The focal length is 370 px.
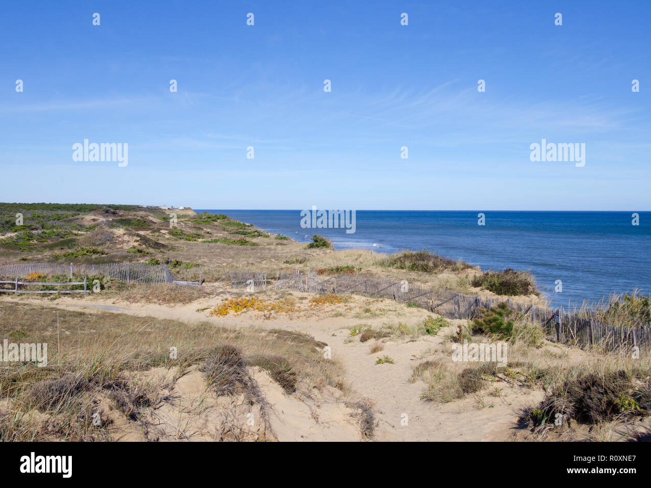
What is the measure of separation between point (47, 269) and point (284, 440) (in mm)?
27186

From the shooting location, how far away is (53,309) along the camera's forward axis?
1784 centimetres

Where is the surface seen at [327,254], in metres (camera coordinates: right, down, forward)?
(0.21, 1.27, 42.50)

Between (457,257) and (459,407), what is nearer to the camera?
(459,407)

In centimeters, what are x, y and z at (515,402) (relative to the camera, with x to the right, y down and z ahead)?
(381, 318, 739)

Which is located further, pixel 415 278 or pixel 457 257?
pixel 457 257

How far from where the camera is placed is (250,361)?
23.8ft

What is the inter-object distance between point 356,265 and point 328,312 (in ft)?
45.0

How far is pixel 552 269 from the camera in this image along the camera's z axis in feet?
125

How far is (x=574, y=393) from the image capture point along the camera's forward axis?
5.75 meters

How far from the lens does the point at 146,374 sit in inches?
222

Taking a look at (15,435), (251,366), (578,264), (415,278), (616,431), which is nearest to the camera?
(15,435)

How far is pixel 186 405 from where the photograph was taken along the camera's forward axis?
515 cm

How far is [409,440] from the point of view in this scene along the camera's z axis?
6.64 meters

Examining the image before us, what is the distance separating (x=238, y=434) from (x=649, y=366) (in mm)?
6933

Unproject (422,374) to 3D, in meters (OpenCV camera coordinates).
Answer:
(2.74, 3.70, 10.39)

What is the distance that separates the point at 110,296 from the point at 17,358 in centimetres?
1860

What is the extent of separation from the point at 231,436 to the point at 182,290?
20.2 metres

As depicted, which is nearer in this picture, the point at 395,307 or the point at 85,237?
the point at 395,307

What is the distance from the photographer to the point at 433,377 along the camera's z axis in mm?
9860

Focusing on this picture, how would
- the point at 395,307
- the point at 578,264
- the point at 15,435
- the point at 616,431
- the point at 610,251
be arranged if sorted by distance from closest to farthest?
the point at 15,435, the point at 616,431, the point at 395,307, the point at 578,264, the point at 610,251

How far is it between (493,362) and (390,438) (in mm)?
3990

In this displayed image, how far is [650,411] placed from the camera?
506 centimetres
